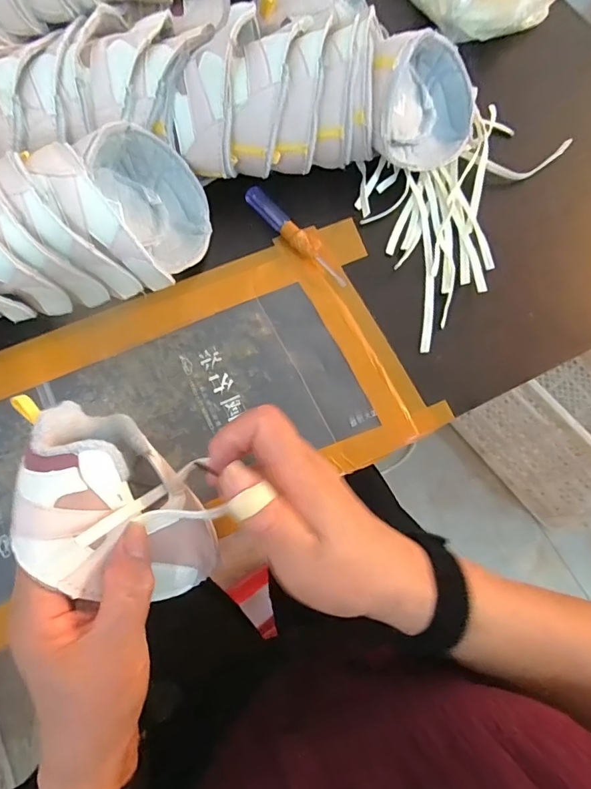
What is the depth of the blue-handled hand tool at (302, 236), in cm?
40.5
